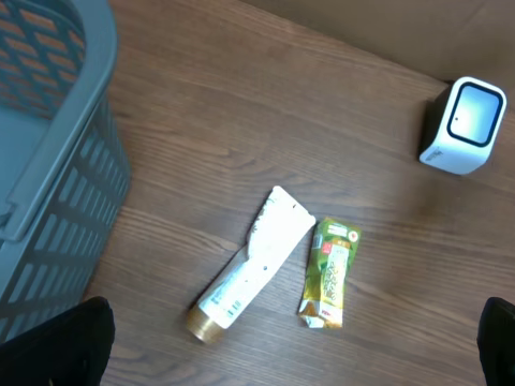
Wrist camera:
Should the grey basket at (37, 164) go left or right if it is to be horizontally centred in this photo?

right

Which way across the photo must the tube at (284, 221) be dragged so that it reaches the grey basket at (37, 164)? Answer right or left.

left

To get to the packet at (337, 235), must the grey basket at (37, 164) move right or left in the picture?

right

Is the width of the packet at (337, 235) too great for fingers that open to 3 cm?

Yep

